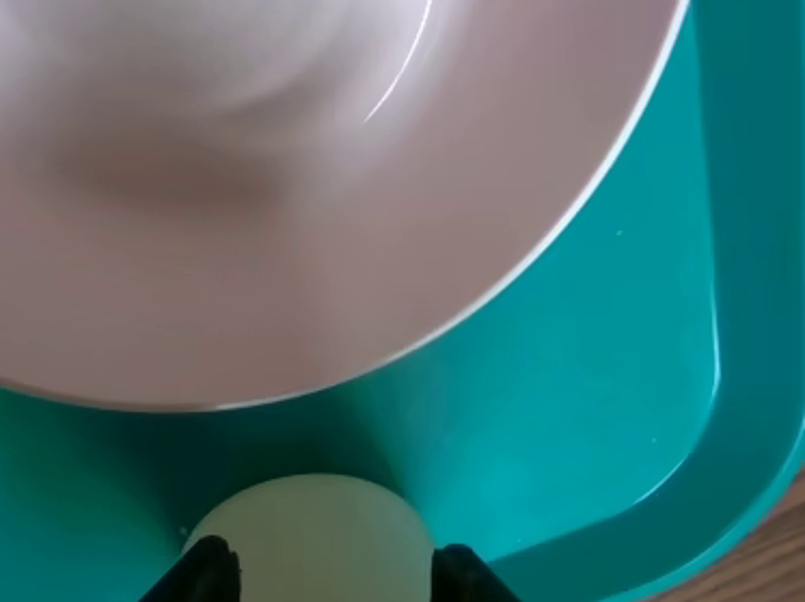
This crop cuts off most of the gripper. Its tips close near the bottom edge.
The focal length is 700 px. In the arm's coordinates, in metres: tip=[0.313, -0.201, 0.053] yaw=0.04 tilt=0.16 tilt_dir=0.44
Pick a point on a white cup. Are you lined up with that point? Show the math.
White cup: pixel (301, 570)
Spot straight below the gripper: (292, 379)
Gap right in the image ≈ -0.003 m
Gap up in the image ≈ -0.018 m
Image right, in the arm's axes = (cos(yaw), sin(yaw)) = (cos(0.04), sin(0.04)) = (0.999, 0.040)
Image up, in the arm's axes = (-sin(yaw), cos(yaw)) = (-0.040, 0.999)
Move = gap right × image right + gap up × image up = -0.003 × (0.999, 0.040) + (-0.018) × (-0.040, 0.999) = (-0.002, -0.018) m
Goal = tip + move = (0.313, -0.201) + (-0.002, -0.018) = (0.311, -0.219) m
Distance to move = √((-0.002)² + (-0.018)²) = 0.018 m
Lined up (within 0.02 m)? 0.018 < 0.02, so yes
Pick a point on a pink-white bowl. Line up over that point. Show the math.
Pink-white bowl: pixel (184, 130)
Spot straight below the gripper: (292, 379)
Gap right in the image ≈ -0.019 m
Gap up in the image ≈ 0.053 m
Image right, in the arm's axes = (cos(yaw), sin(yaw)) = (cos(0.04), sin(0.04)) = (0.999, 0.040)
Image up, in the arm's axes = (-sin(yaw), cos(yaw)) = (-0.040, 0.999)
Move = gap right × image right + gap up × image up = -0.019 × (0.999, 0.040) + 0.053 × (-0.040, 0.999) = (-0.021, 0.052) m
Goal = tip + move = (0.313, -0.201) + (-0.021, 0.052) = (0.292, -0.149) m
Distance to move = √((-0.021)² + 0.052²) = 0.056 m
Lined up to begin with (within 0.02 m)? 0.056 ≥ 0.02, so no
